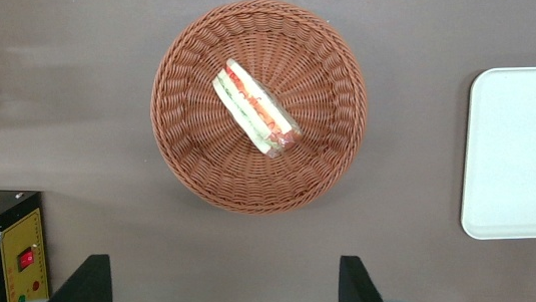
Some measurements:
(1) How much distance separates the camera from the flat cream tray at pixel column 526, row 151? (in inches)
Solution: 23.1
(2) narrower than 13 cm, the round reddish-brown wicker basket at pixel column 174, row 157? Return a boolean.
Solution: False
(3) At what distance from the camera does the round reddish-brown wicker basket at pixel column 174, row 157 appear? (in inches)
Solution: 21.6
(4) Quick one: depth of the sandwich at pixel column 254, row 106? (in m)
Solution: 0.483
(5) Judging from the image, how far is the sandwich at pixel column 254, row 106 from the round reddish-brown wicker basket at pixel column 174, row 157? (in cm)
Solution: 14.7
